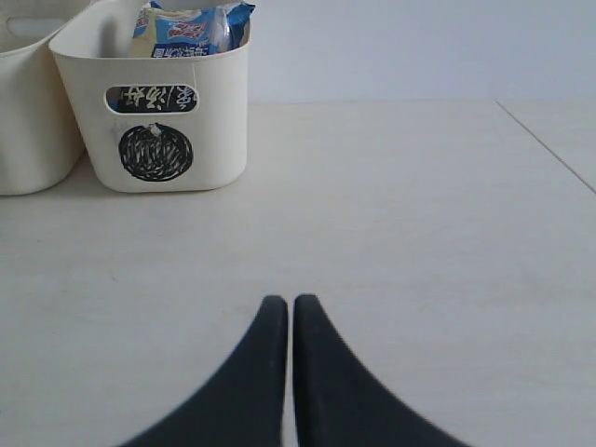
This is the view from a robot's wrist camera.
Query: Where along the depth axis is point [399, 253], counting from the camera? A rough figure will do.
Result: 397 mm
Query: what depth is the circle bin at [219, 120] at
A rough figure will do.
Result: 427 mm
Query: how far away is point [567, 141] from the camera in this shot
A rough figure will do.
Result: 577 mm
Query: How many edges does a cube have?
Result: A cube has twelve edges.
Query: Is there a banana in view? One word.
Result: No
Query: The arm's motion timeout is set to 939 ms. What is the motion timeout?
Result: The motion timeout is 939 ms.
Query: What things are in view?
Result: There are two white bins, a blue packet in one of them, a pale flat surface and a dark gripper part at the bottom.
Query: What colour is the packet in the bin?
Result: Mostly blue
